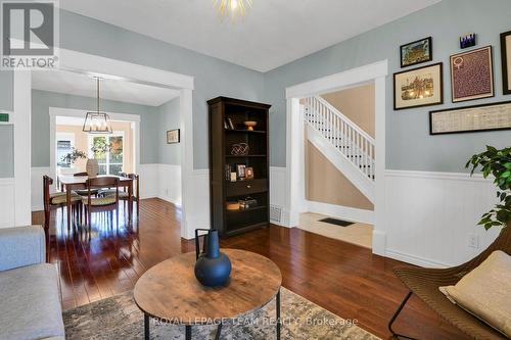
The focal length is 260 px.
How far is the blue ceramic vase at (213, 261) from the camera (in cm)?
133.3
